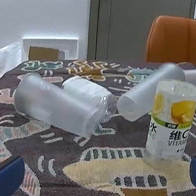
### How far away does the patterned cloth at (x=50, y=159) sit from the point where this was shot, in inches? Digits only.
14.5

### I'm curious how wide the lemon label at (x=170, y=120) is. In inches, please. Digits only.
2.2

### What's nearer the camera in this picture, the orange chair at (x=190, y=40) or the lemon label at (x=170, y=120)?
lemon label

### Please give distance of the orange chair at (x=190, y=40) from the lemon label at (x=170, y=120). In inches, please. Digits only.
34.7

